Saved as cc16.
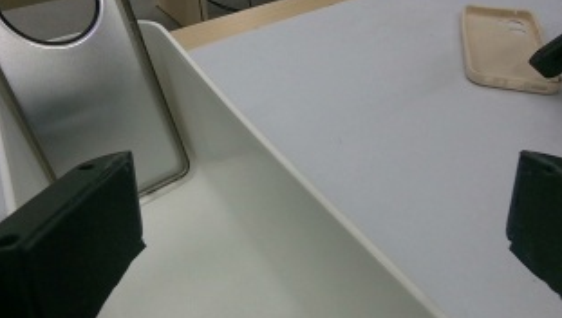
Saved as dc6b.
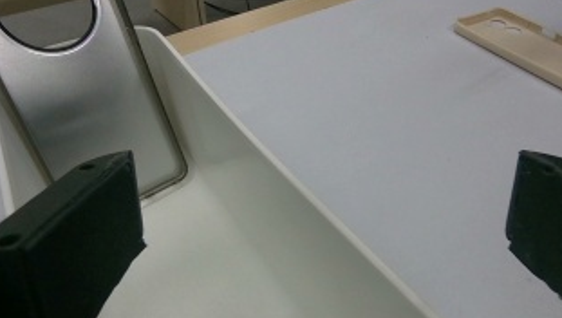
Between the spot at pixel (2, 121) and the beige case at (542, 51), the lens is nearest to the spot at pixel (2, 121).
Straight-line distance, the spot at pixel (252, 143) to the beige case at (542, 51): 15.2 inches.
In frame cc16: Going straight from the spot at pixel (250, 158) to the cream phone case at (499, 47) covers 13.9 inches.
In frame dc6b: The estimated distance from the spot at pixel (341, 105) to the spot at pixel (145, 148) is 6.6 inches.
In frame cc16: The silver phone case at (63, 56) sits 8.8 inches from the camera.
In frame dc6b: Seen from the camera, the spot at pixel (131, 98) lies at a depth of 9.8 inches.
